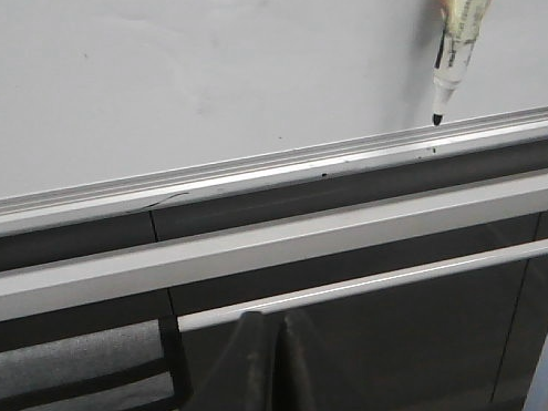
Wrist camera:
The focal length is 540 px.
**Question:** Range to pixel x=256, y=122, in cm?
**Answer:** 27.2 centimeters.

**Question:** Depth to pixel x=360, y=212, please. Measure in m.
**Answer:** 0.324 meters.

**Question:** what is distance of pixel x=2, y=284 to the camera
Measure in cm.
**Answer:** 29.2 centimeters.

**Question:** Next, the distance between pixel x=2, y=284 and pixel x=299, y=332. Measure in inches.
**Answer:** 9.5 inches.

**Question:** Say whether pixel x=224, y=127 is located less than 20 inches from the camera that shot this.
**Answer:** Yes.

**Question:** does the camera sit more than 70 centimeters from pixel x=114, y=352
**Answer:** No.

